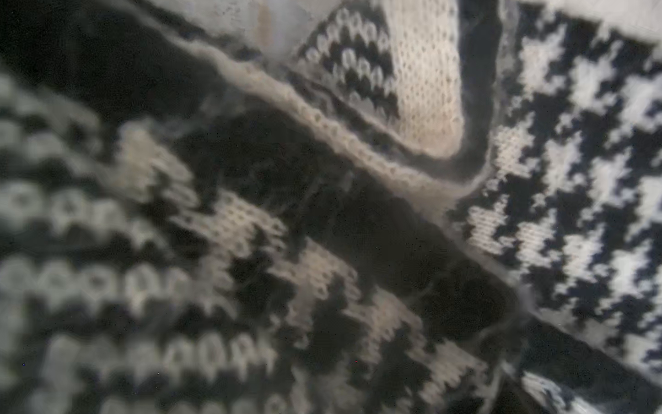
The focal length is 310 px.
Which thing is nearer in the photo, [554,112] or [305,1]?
[554,112]

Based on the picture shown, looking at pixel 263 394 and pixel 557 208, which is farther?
pixel 557 208

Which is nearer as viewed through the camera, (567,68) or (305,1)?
(567,68)

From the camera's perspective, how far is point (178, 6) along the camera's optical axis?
0.353 ft

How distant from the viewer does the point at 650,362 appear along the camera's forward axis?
0.270ft

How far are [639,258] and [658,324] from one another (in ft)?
0.065

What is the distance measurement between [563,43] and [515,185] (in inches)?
1.48

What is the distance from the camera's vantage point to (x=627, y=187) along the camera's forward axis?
0.080 m

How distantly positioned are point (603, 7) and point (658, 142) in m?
0.040

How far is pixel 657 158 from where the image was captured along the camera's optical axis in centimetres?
8.1

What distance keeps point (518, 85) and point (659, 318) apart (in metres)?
0.077

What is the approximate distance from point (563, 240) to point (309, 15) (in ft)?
0.333

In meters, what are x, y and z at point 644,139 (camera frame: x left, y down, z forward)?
(-0.091, -0.018, 0.079)

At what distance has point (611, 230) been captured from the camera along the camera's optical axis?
8.1cm

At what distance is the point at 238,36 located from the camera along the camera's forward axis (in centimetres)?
10.8

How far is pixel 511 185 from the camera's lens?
0.274 ft

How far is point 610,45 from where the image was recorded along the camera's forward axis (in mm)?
75

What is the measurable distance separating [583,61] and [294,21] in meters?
0.086

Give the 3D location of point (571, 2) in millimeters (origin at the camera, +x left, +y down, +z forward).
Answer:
(-64, -51, 74)

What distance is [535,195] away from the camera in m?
0.083

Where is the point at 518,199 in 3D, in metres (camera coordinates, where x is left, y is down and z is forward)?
(-0.055, -0.002, 0.084)
